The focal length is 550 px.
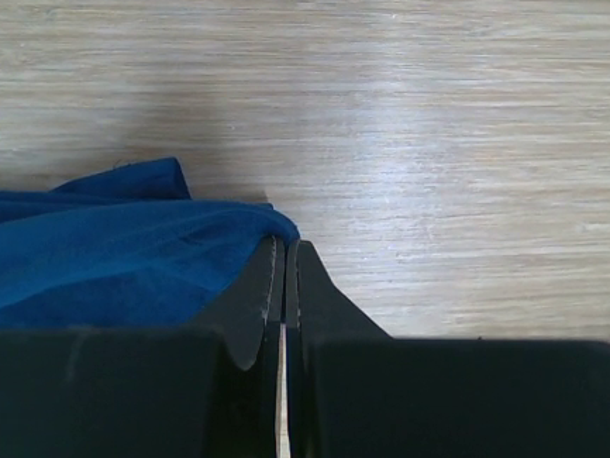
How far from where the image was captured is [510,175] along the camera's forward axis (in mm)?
250

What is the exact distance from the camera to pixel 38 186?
0.743 feet

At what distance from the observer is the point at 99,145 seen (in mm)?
224

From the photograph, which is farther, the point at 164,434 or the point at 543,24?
the point at 543,24

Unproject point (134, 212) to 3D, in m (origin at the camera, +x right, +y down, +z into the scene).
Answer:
(-0.066, -0.007, 0.211)

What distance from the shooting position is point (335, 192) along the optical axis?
0.797 ft

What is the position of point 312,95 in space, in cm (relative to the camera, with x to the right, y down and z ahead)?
(0.3, -5.6, 22.7)

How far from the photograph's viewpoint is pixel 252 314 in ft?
0.30

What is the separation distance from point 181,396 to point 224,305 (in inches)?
2.43

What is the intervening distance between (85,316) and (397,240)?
141mm

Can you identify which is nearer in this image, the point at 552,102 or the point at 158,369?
the point at 158,369

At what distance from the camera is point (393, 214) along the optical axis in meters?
0.25

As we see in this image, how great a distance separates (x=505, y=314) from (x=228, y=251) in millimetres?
143

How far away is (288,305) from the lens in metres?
0.10

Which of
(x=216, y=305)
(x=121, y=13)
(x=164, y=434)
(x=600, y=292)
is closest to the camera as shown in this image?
(x=164, y=434)

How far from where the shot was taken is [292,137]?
0.23m

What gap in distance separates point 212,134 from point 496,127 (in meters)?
0.12

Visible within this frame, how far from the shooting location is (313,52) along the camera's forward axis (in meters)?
0.22

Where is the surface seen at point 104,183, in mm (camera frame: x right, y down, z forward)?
(-82, -19, 224)

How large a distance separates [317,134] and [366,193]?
0.04 meters

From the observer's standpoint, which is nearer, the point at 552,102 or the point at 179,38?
the point at 179,38

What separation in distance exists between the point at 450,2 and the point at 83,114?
0.16 metres

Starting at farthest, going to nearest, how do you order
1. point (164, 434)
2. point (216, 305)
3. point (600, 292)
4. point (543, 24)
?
point (600, 292) → point (543, 24) → point (216, 305) → point (164, 434)
